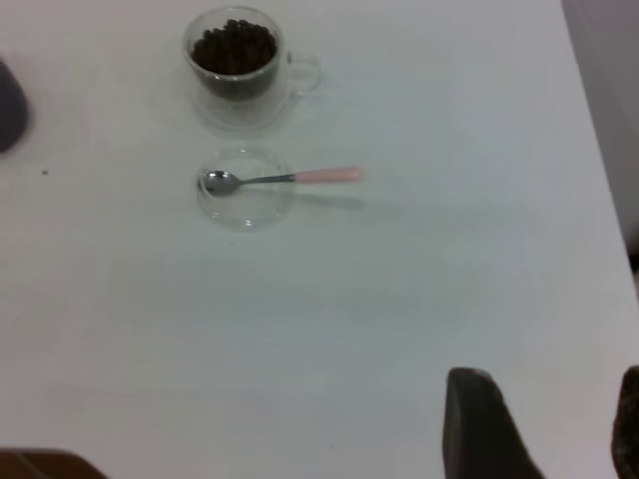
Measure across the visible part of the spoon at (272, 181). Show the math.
Real size ≈ 14.0 cm
Edges: (202, 183), (359, 179)
Size in the image = √((359 − 202)² + (183 − 179)²) = 157 px
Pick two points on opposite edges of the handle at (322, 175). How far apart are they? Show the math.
Real size ≈ 6.0 cm
Edges: (294, 177), (361, 173)
Size in the image = √((361 − 294)² + (177 − 173)²) = 67 px
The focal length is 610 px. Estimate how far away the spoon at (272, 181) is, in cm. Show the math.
Distance from the camera = focal length × real size ÷ size in the image = 610 × 14.0 ÷ 157 = 54.4 cm
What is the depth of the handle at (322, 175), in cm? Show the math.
Distance from the camera = focal length × real size ÷ size in the image = 610 × 6.0 ÷ 67 = 54.6 cm
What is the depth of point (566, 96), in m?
0.595
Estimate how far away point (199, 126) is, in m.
0.569
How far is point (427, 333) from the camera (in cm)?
47.8
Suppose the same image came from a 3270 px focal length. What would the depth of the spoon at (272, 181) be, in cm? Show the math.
Distance from the camera = focal length × real size ÷ size in the image = 3270 × 14.0 ÷ 157 = 291.6 cm
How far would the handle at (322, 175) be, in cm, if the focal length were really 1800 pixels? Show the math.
Distance from the camera = focal length × real size ÷ size in the image = 1800 × 6.0 ÷ 67 = 161.2 cm
